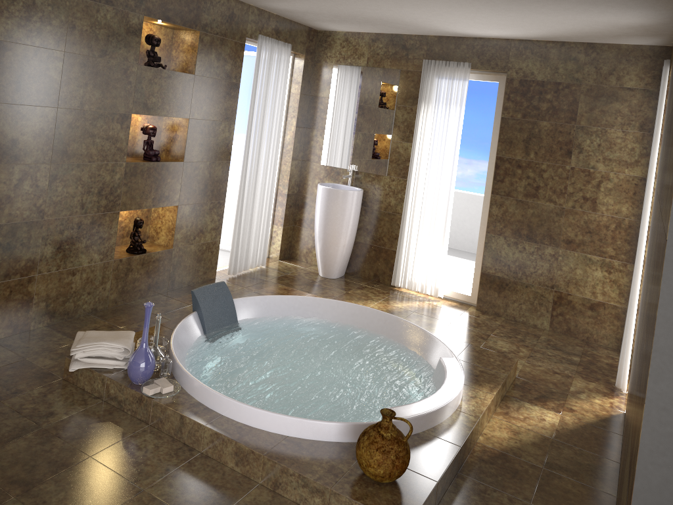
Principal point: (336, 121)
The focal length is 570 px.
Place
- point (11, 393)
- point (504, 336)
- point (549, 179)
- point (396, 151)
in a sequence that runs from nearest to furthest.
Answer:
point (11, 393) → point (504, 336) → point (549, 179) → point (396, 151)

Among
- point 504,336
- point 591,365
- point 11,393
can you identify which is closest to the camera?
point 11,393

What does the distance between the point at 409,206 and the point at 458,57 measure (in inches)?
59.7

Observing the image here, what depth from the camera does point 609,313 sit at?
467 centimetres

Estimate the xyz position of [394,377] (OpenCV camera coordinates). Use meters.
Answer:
(0.35, 1.55, 3.43)

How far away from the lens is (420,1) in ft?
13.5

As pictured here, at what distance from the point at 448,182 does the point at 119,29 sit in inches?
125

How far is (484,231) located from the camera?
5.30 m

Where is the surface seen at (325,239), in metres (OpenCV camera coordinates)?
(-0.11, 1.14, 5.52)

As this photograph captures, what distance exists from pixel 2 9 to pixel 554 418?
3974 millimetres

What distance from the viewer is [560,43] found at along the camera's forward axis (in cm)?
497

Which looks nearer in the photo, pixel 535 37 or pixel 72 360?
pixel 72 360

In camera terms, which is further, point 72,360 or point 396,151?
point 396,151

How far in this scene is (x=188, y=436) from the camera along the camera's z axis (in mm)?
2633

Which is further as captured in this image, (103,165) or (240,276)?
(240,276)

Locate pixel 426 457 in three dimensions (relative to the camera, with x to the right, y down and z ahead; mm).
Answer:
(406, 1516, 2568)

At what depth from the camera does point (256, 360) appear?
342cm

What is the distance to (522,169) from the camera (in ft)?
16.6

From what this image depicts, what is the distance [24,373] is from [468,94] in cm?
1830

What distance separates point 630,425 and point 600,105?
3227mm

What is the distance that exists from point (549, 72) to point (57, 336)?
4287mm

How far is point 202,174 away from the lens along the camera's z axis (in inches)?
190

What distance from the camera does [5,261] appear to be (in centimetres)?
342
